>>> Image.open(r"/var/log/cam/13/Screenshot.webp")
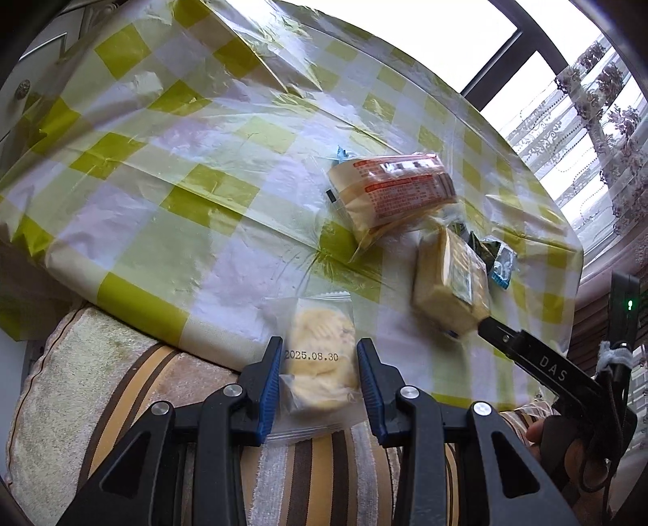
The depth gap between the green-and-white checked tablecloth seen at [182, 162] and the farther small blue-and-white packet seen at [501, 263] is 10.9 cm.
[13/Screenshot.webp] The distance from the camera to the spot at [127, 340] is 9.4 cm.
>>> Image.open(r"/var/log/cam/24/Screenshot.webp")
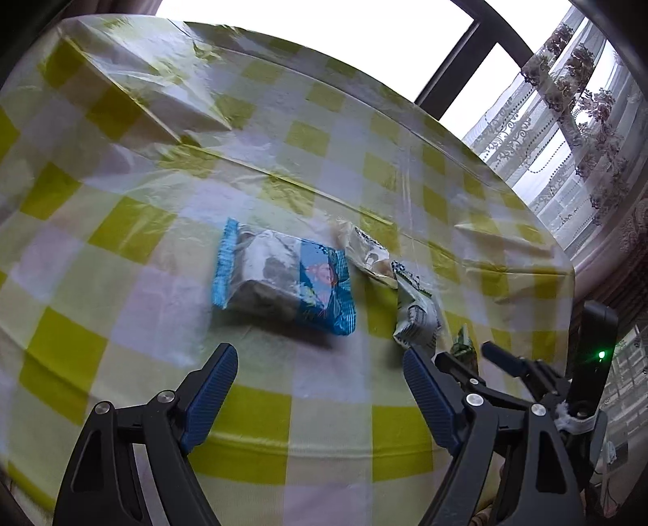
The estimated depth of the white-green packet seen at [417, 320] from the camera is 18.1 cm.
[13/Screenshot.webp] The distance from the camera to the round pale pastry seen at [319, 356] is 11.3 cm.
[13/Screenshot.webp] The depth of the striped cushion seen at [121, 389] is 7.3 cm.
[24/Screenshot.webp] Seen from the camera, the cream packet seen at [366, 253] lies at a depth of 21.7 cm.
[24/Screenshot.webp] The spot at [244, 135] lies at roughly 26.1 cm from the camera.
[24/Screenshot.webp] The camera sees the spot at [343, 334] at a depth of 16.4 cm.
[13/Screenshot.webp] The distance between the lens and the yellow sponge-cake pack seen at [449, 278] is 17.0 cm.
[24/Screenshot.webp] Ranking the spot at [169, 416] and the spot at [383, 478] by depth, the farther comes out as the spot at [383, 478].
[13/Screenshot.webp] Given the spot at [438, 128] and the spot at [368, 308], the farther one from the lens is the spot at [438, 128].
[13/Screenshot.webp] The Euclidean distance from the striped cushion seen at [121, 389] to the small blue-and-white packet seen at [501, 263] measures 38.5 cm.
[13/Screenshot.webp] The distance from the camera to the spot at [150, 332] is 10.5 cm.
